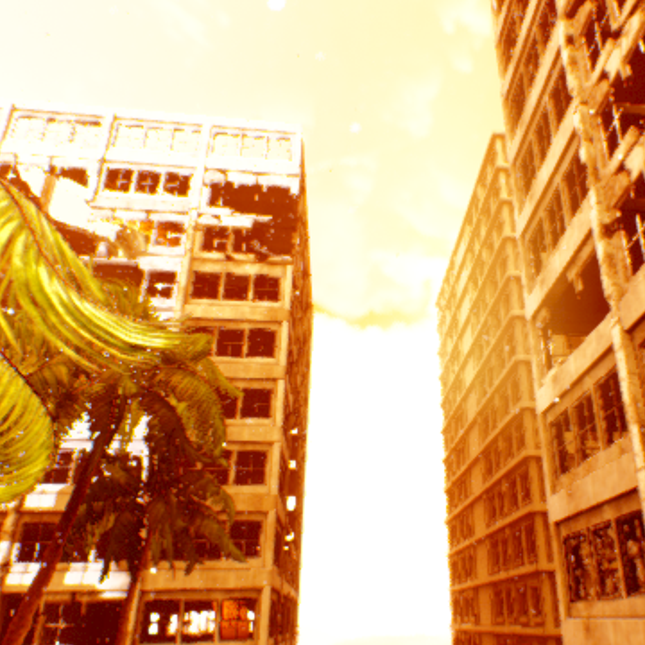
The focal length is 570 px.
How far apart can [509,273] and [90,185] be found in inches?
950

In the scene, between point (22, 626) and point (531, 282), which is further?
point (531, 282)

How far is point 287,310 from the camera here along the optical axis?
94.3ft

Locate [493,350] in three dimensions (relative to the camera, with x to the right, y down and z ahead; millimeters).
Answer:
(12259, 2037, 39084)

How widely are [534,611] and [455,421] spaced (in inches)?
933

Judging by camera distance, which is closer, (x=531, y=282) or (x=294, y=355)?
(x=531, y=282)

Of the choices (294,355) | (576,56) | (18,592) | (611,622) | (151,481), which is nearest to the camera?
(611,622)

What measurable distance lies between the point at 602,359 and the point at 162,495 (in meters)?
10.9

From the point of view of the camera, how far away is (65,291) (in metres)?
4.00

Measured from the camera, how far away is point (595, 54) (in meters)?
15.8

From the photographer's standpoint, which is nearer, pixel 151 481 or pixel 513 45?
pixel 151 481

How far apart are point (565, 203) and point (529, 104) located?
15.6ft

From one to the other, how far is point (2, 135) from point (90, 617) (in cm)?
2523

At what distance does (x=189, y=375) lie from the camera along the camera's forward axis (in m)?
14.7

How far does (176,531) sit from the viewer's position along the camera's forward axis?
533 inches

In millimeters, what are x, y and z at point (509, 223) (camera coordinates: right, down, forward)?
(12989, -6708, 38327)

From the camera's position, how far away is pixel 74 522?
14150mm

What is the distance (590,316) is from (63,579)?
2173cm

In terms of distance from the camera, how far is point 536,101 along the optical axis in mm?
17081

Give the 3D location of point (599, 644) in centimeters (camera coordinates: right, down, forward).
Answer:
(585, 683, 1080)

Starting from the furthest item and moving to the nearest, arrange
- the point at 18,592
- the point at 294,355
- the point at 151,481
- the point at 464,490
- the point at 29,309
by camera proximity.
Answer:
the point at 464,490 → the point at 294,355 → the point at 18,592 → the point at 151,481 → the point at 29,309

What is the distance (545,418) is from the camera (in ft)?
49.3

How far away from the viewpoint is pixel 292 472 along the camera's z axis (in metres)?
45.0
